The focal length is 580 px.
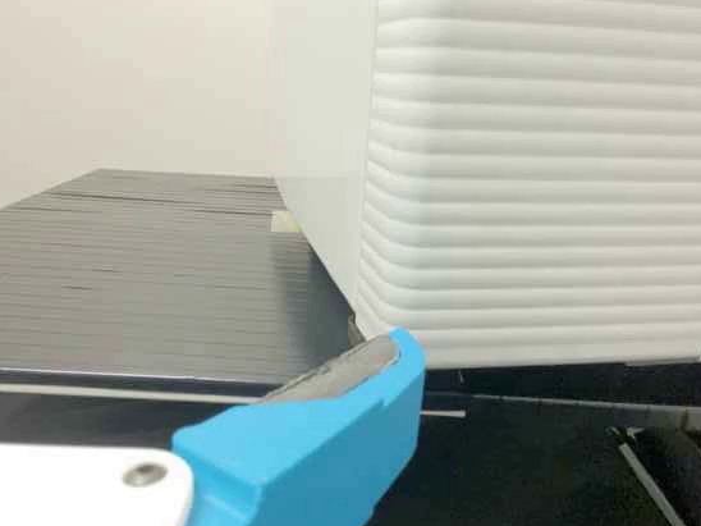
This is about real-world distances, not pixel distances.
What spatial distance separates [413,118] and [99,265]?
1.088 ft

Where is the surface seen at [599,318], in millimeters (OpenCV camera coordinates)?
(88, 20, 210)

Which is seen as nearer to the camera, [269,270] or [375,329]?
[375,329]

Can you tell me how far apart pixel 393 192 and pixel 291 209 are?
0.845ft

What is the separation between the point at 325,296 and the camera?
15.53 inches

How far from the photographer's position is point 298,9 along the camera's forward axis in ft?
1.229

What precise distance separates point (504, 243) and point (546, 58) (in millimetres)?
59

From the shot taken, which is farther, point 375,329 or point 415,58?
point 375,329

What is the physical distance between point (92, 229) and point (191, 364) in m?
0.297

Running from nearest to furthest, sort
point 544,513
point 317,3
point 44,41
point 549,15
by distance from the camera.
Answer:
point 549,15 → point 317,3 → point 544,513 → point 44,41

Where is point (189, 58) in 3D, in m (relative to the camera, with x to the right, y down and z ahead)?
(-0.246, -0.313, 0.880)

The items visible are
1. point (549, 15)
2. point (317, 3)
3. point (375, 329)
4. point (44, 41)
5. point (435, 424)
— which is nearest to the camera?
point (549, 15)

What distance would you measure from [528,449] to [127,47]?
786mm

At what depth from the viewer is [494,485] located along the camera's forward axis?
18.55 inches

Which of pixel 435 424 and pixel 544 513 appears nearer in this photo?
pixel 544 513

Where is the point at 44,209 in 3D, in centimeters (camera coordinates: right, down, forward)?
(-32.2, -5.6, 59.7)

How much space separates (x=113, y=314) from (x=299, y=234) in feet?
0.749

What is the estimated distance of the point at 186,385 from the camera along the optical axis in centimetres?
27.7

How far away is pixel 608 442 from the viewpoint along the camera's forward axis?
526mm

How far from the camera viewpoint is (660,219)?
0.199 meters

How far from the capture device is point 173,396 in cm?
27.8

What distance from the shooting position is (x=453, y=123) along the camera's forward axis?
7.13 inches

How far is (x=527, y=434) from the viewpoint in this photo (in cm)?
53.8
